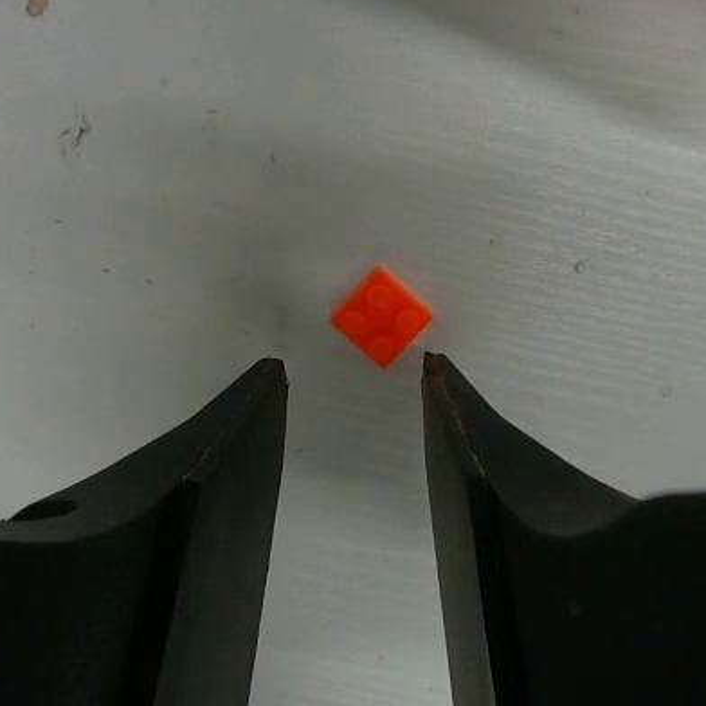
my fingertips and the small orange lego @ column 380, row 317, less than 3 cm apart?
Yes
